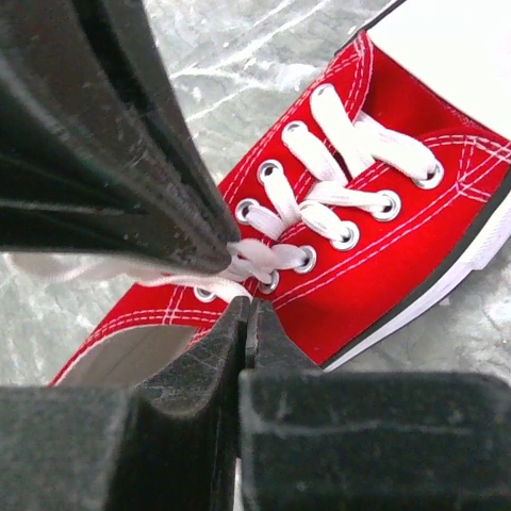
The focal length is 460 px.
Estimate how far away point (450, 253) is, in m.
0.147
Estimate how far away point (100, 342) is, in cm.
17.6
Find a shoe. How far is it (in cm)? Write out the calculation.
Pixel: (383, 186)
Edge pixels: (257, 142), (434, 303)
Apparent size = sqrt((434 - 257)**2 + (303 - 142)**2) = 239 px
Actual size ~ 8.4 cm
Distance = focal length * actual size / apparent size = 460 * 8.4 / 239 = 16.2 cm
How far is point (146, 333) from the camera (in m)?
0.172
